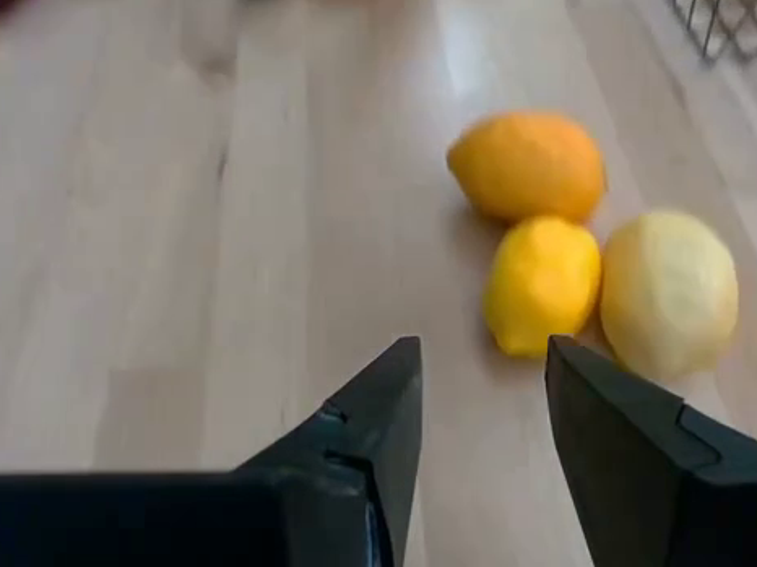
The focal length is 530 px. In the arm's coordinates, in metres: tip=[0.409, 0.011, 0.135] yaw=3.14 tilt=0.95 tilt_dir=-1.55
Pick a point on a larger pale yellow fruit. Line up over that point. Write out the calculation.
Larger pale yellow fruit: pixel (670, 277)
Spot straight below the gripper: (465, 493)
Offset right in the image: about 0.084 m
Offset up in the image: about 0.071 m
Image right, in the arm's axes = (cos(yaw), sin(yaw)) = (cos(3.14), sin(3.14)) = (-1.000, 0.002)
Image up, in the arm's axes = (-sin(yaw), cos(yaw)) = (-0.002, -1.000)
Move = offset right * image right + offset up * image up = 0.084 * (-1.000, 0.002) + 0.071 * (-0.002, -1.000) = (-0.084, -0.071) m
Target = tip + move = (0.409, 0.011) + (-0.084, -0.071) = (0.325, -0.060) m
Distance to move = sqrt((-0.084)^2 + (-0.071)^2) = 0.110 m
Lined up before the move (within 0.02 m)? 0.110 >= 0.02, so no
